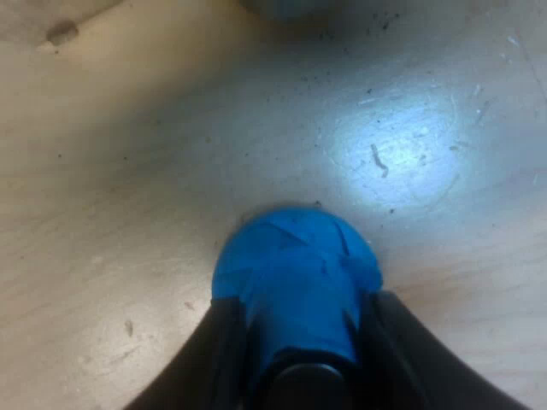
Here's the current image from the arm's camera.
Operator: Please tell me the depth of the blue tamper at pixel (291,256) as seen from the camera. (in centimeters) No need to be exact. Reply in plain English.
Robot: Roughly 13 centimeters.
Operator: The spot at (390,31) is how far from the camera, in centimeters? No need to be exact. Reply in plain English.
Robot: About 14 centimeters.
Operator: Estimate the camera's range to the wooden worktop at pixel (129,171). (in centimeters) No need to be exact. Reply in plain English.
Robot: 15 centimeters or so.
Operator: The spot at (183,258) — depth, in centimeters? No need to be exact. Reply in plain English.
Robot: About 16 centimeters.
